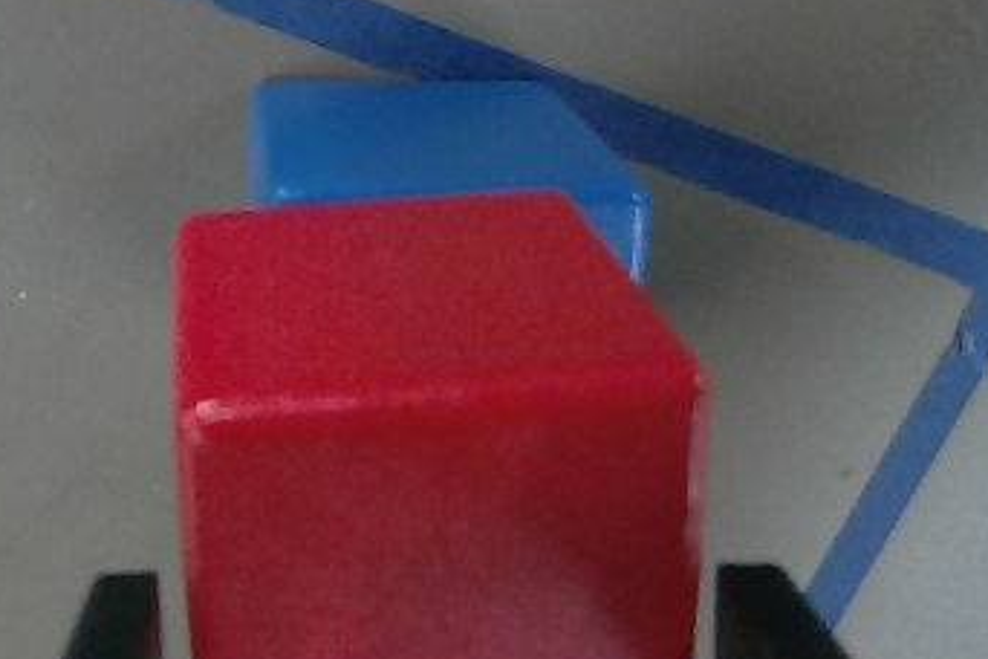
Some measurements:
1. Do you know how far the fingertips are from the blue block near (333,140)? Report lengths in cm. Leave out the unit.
6.5
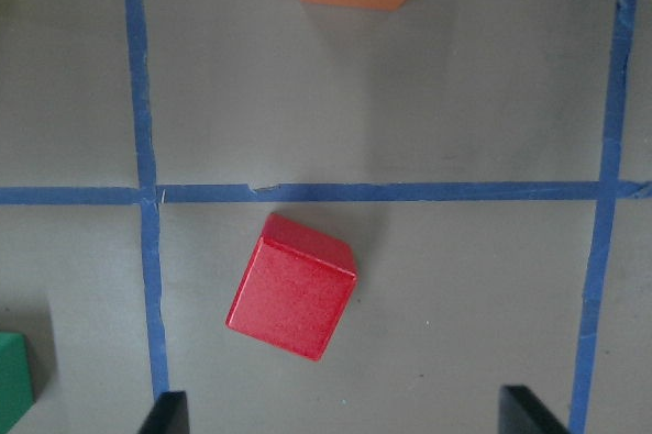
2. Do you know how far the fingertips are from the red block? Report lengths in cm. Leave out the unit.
8.1
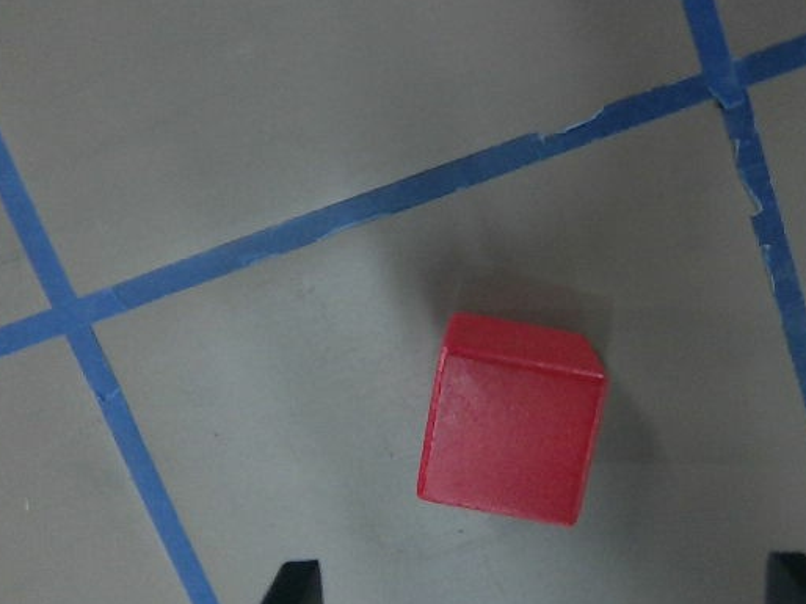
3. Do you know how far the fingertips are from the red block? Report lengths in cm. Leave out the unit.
5.9
